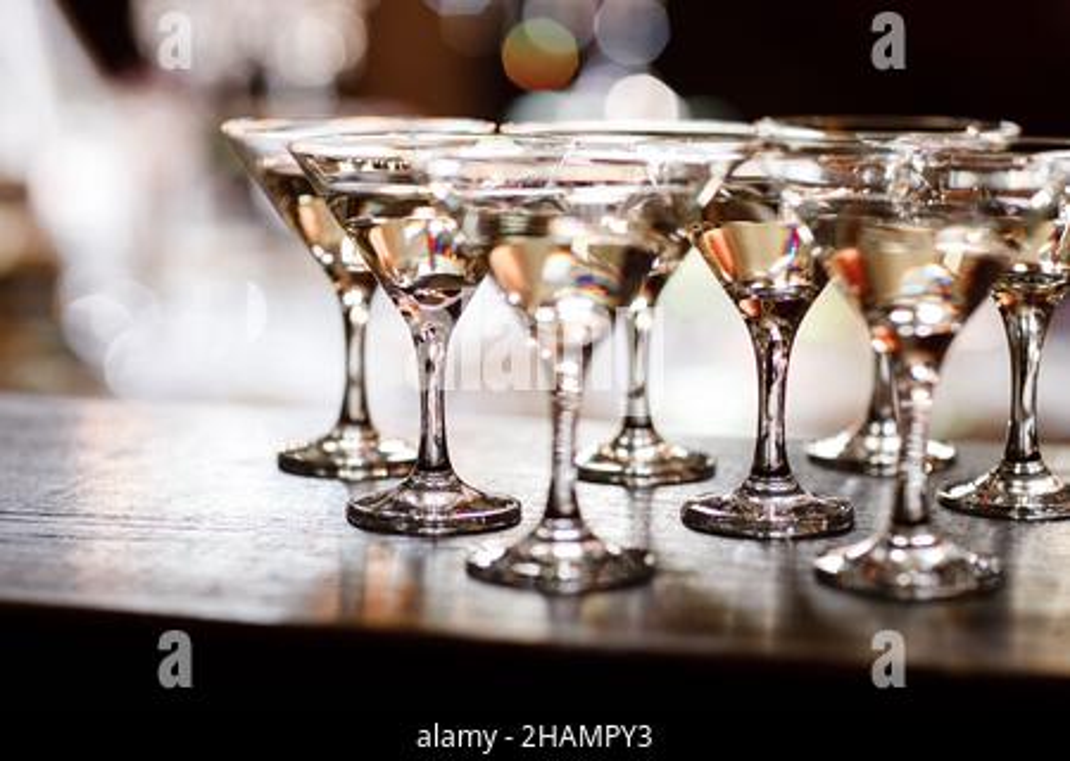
**How far from the camera would you say the glass rim seen at column 350, row 124 is? Measure in cm. Just the number.**
120.0

**wondering how long the martini glass seen at column 564, row 305 is
Measure in cm. Just the number.**
14.1

**Now find how far the martini glass seen at column 564, row 305 is from the glass rim seen at column 350, row 124. Measure in cm. Just the number.**
30.2

**What's the end-to-end length of the glass base seen at column 909, row 567? Measure in cm. Just the number.**
6.0

